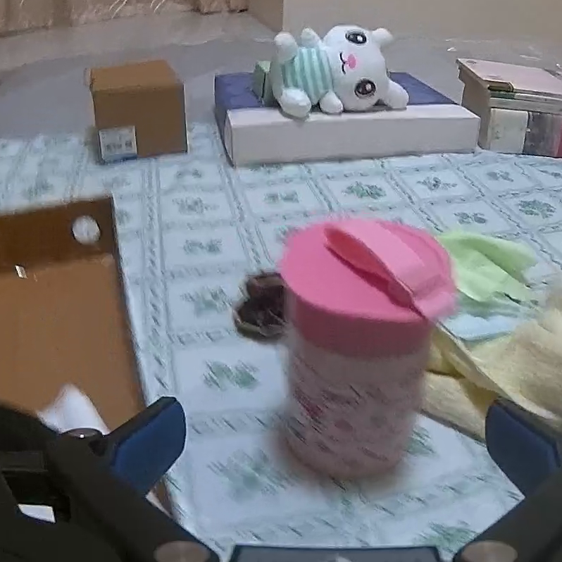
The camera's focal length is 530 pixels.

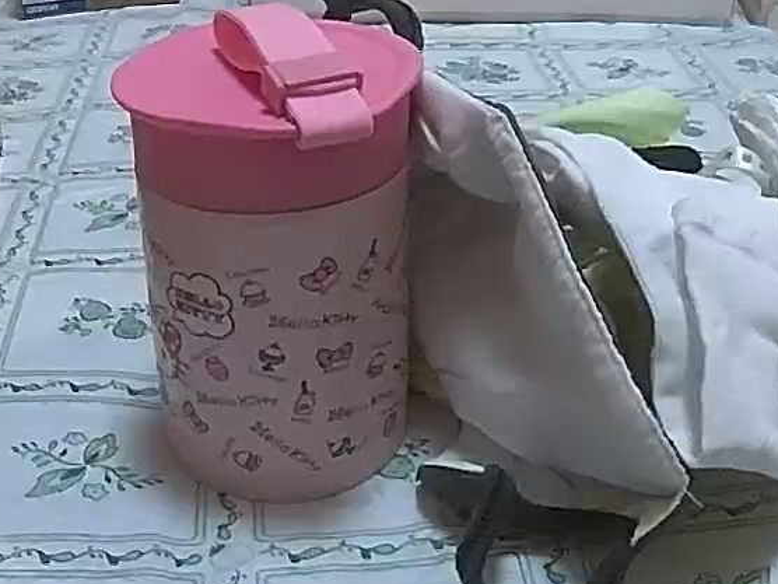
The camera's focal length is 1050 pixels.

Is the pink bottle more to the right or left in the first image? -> Right.
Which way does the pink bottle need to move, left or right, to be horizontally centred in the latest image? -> Right.
